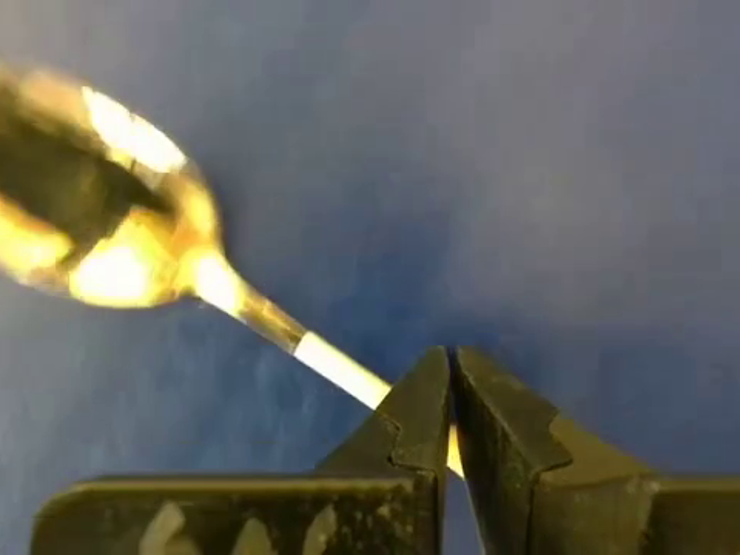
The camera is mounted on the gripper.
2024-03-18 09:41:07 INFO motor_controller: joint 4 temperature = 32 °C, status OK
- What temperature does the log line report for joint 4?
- The log line reports a temperature of 32 °C for joint 4.
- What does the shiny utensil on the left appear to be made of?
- Polished metal
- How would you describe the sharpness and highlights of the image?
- The image is somewhat blurry, with bright, overexposed highlights on the shiny object.
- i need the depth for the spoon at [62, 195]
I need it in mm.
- It's 108 millimetres away.
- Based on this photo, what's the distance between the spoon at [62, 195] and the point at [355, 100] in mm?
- Close to 65 millimetres.
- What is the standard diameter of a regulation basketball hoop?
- 18 inches (about 46 cm)
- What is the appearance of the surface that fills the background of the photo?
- A plain blue surface
